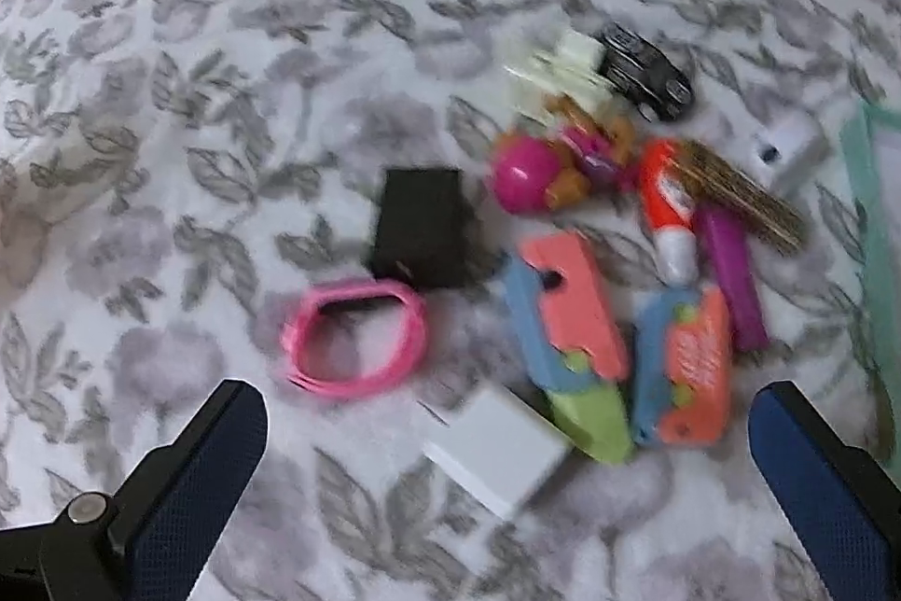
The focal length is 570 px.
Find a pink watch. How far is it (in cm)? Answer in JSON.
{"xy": [348, 294], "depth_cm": 24.4}
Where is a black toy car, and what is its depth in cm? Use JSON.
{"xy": [633, 66], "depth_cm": 30.7}
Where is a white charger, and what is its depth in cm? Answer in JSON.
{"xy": [493, 445], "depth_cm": 20.7}
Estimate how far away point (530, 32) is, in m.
0.343
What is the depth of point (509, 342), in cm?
25.4
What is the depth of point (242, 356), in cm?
24.4
